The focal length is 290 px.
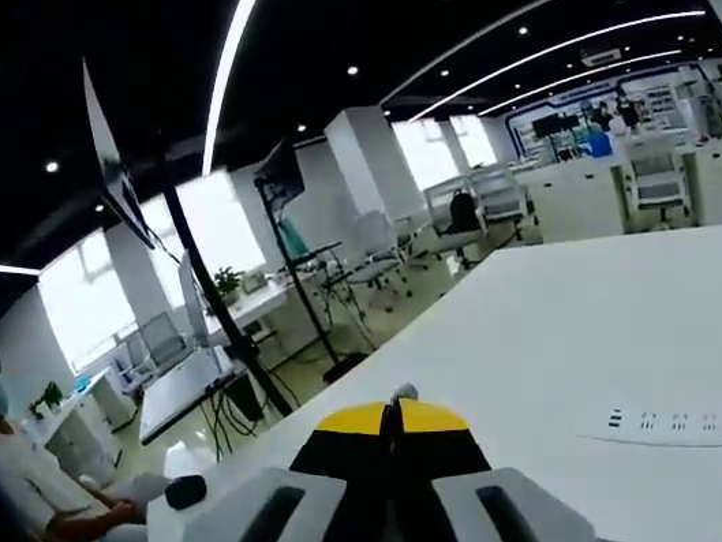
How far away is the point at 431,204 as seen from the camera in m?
2.784

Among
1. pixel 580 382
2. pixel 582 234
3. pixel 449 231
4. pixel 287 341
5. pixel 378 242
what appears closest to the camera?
pixel 580 382

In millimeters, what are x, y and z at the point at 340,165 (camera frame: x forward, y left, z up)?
(4449, 346, 1692)

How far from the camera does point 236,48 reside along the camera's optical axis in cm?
157.5

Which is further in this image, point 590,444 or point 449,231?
point 449,231

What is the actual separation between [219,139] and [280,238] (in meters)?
2.863

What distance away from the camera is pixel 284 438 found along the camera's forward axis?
0.434 meters

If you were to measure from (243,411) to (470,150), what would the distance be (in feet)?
18.583

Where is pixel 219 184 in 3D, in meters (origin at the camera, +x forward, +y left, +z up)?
(4.045, 2.262, 1.348)

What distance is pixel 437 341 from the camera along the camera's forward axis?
547 millimetres

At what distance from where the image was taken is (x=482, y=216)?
7.742ft

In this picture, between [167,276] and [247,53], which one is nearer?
[247,53]

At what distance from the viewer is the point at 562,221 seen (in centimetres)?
201.7

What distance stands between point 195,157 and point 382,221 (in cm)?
291.9

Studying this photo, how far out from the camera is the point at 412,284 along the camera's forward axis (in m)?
3.346

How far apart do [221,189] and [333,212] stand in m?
1.909

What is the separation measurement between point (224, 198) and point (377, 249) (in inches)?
102.56

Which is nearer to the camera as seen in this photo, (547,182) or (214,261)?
(547,182)

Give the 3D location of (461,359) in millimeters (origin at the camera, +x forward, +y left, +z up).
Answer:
(454, -170, -151)

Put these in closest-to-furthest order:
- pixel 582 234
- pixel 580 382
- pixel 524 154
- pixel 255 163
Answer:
1. pixel 580 382
2. pixel 582 234
3. pixel 255 163
4. pixel 524 154

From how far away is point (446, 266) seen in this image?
11.156 ft

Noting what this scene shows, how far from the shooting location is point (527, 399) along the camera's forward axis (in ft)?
0.989

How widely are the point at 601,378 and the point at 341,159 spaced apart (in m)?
4.578
